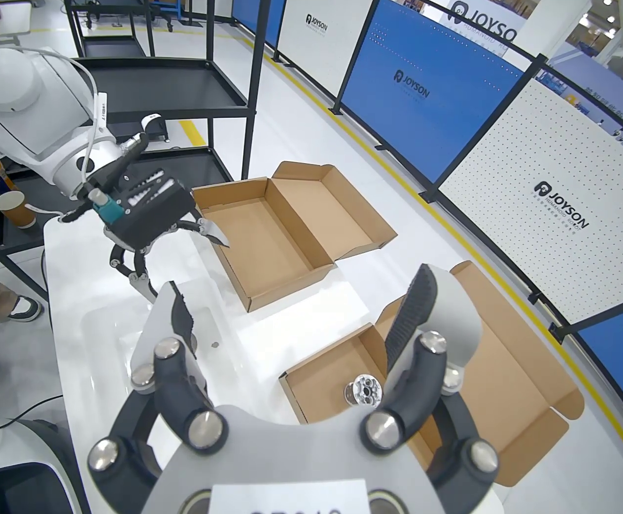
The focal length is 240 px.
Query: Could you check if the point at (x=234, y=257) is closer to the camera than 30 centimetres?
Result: No.
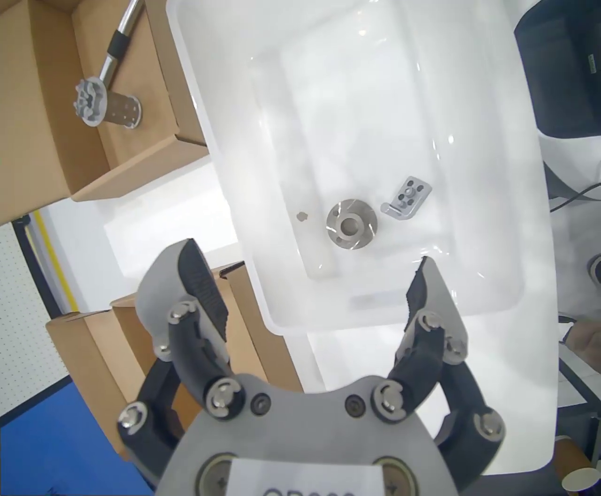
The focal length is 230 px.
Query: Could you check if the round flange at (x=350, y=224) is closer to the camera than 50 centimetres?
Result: Yes.
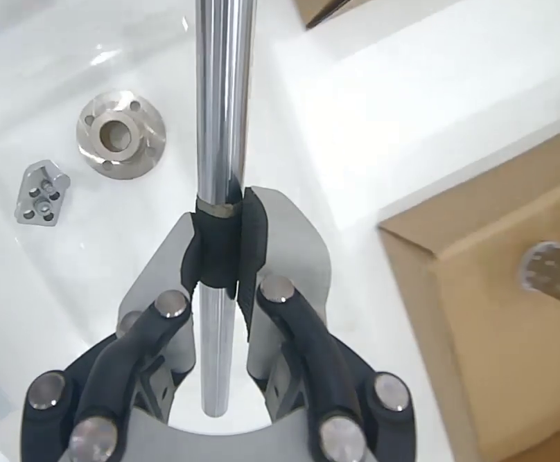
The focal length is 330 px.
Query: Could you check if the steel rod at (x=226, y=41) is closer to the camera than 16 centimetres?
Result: Yes.
